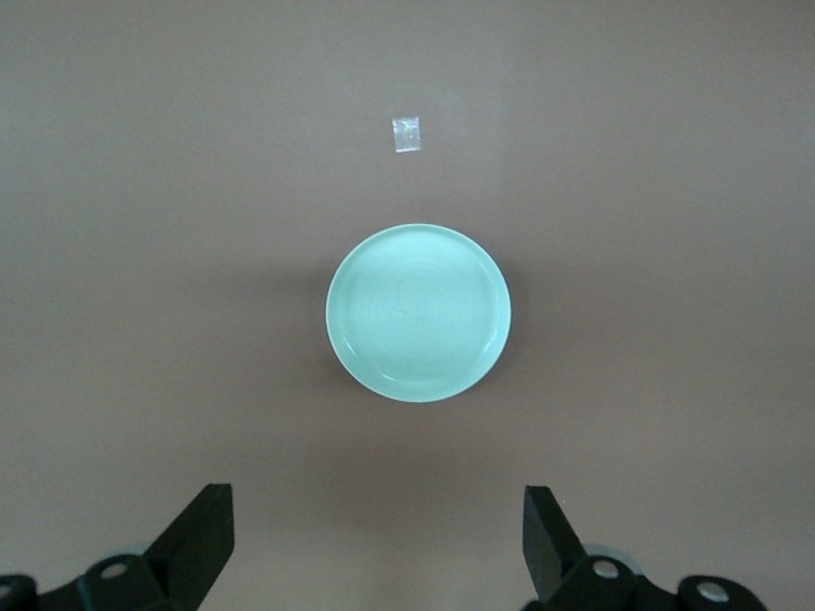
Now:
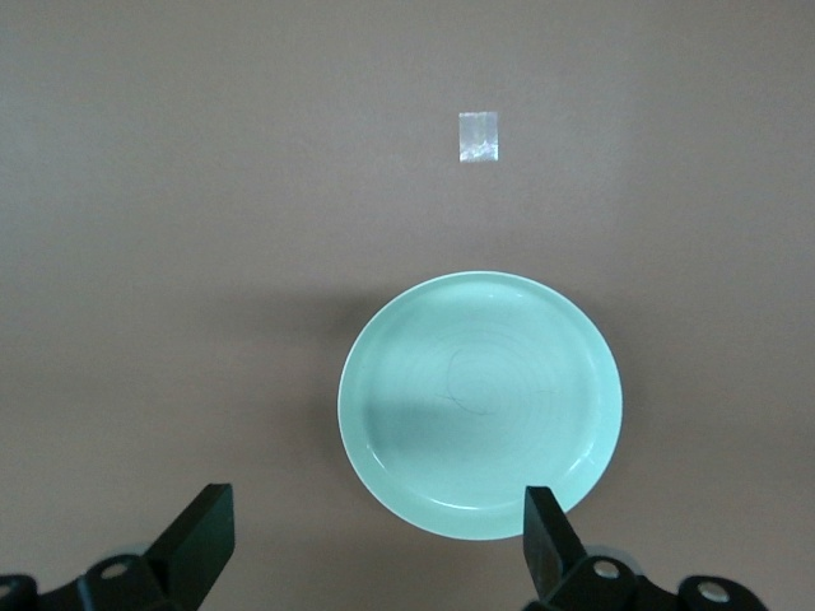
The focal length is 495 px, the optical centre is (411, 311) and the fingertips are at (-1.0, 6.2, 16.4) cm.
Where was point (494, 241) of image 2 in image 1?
[422, 203]
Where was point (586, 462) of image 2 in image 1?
[492, 345]
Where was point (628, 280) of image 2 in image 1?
[511, 225]
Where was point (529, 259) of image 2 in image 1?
[446, 214]
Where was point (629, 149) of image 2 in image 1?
[506, 138]
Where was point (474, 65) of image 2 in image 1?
[400, 85]
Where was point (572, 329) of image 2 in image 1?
[476, 259]
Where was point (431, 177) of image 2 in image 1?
[376, 163]
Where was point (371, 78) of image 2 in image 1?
[331, 96]
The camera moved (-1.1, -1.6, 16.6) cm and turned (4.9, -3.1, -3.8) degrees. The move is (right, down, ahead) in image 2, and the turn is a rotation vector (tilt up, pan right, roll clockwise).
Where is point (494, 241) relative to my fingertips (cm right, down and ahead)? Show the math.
Match in image 1: (422, 203)
Lens distortion: small
Corrected for the turn = (422, 203) rotated by (-4.9, 3.1, 3.8) degrees = (454, 248)
Parallax in x = 454 - 494 = -40 px
Pixels from centre = 454 - 411 = 43 px
Depth = (focal length * move right - pixels from centre * move ahead) / parallax = (495 * (-1.1) - 43 * 16.6) / (-40) = (-544.5 - 713.8) / (-40) = -1258.3 / (-40) = 31.5 cm
Right of the camera = (x - centre x) * depth / focal length = (494 - 411) * 31.5 / 495 = 5.3 cm
Down from the camera = (y - centre y) * depth / focal length = (241 - 311) * 31.5 / 495 = -4.5 cm
From the fingertips = (right, down, depth) - fingertips = (5.3, -4.5, 31.5) - (-1.0, 6.2, 16.4) = (6.3, -10.7, 15.1) cm
Between the fingers? no
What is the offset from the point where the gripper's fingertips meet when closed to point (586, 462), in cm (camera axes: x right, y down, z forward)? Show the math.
Match in image 1: (492, 345)
Lens distortion: small
Corrected for the turn = (492, 345) rotated by (-4.9, 3.1, 3.8) degrees = (517, 395)
Parallax in x = 517 - 586 = -69 px
Pixels from centre = 517 - 411 = 106 px
Depth = (focal length * move right - pixels from centre * move ahead) / parallax = (495 * (-1.1) - 106 * 16.6) / (-69) = (-544.5 - 1759.6) / (-69) = -2304.1 / (-69) = 33.4 cm
Right of the camera = (x - centre x) * depth / focal length = (586 - 411) * 33.4 / 495 = 11.8 cm
Down from the camera = (y - centre y) * depth / focal length = (462 - 311) * 33.4 / 495 = 10.2 cm
From the fingertips = (right, down, depth) - fingertips = (11.8, 10.2, 33.4) - (-1.0, 6.2, 16.4) = (12.8, 4.0, 17.0) cm
Between the fingers? no
